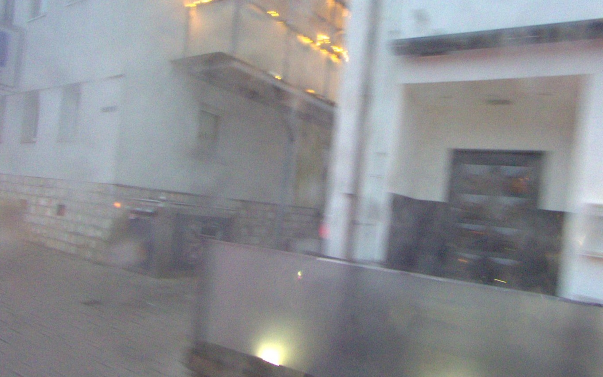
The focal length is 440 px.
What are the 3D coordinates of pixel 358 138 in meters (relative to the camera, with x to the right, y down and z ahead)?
(0.70, -0.59, 5.42)

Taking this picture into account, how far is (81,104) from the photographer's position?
367 inches

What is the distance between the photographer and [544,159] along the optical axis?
17.3ft

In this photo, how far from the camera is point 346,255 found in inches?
210

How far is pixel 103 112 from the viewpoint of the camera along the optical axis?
873 centimetres

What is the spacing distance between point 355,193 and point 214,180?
5492 millimetres

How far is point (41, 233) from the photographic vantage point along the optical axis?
9992 mm

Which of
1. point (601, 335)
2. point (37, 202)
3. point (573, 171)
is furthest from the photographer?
point (37, 202)

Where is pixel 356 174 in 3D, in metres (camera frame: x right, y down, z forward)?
(0.67, -0.16, 5.29)

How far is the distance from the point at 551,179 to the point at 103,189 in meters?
7.52

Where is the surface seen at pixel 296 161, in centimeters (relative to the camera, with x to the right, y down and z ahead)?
(-11, -71, 1226)

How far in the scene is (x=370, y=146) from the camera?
5.34 meters

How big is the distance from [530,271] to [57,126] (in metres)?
9.65

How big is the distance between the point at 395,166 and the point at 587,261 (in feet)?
7.19

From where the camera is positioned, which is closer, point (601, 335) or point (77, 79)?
point (601, 335)

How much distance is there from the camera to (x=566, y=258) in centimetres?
422

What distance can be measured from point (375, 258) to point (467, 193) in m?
1.61

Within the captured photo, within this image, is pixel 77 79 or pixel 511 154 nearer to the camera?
pixel 511 154

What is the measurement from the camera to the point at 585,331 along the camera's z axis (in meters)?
3.90

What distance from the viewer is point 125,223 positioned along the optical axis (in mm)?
8321

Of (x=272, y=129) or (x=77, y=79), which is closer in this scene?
(x=77, y=79)

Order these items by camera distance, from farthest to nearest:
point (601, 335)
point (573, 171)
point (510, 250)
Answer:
point (510, 250) > point (573, 171) > point (601, 335)

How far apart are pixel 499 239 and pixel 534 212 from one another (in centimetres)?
67
